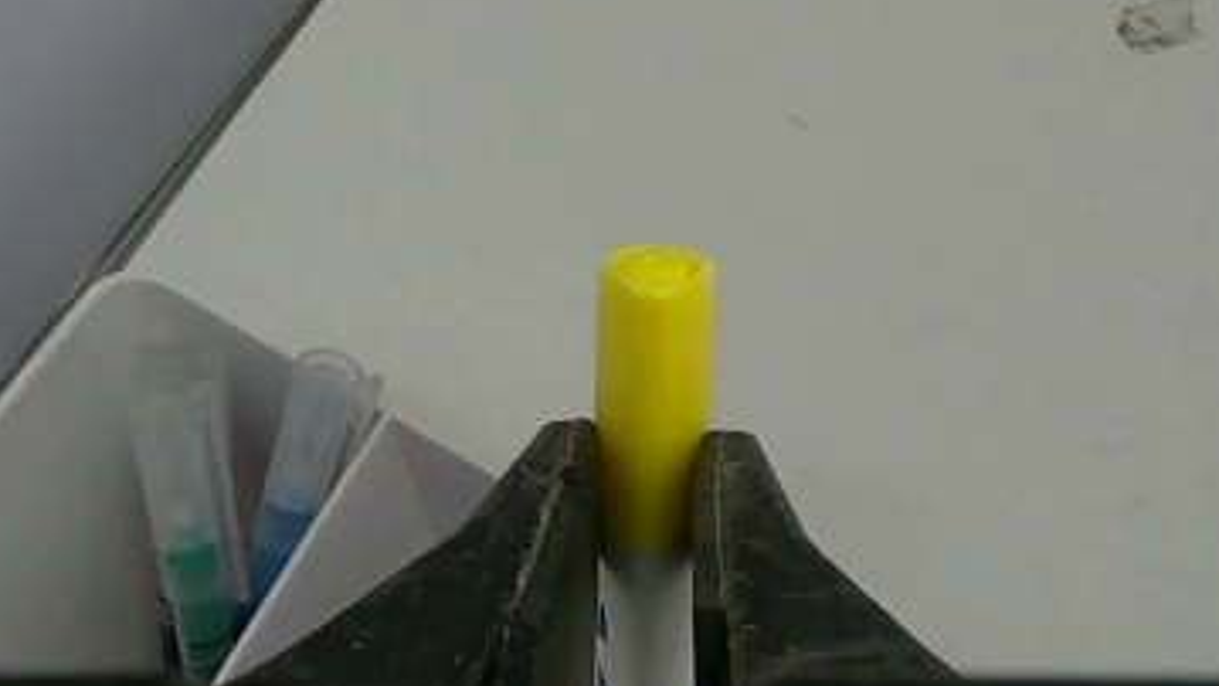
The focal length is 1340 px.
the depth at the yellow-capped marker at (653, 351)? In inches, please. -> 5.0 in.
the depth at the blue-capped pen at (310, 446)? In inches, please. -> 9.0 in.
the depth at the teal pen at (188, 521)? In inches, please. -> 9.1 in.
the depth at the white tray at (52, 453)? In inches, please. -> 8.6 in.
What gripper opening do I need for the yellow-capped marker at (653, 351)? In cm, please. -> 1.1 cm.
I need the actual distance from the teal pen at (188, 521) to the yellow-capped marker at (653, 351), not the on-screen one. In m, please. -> 0.137 m.
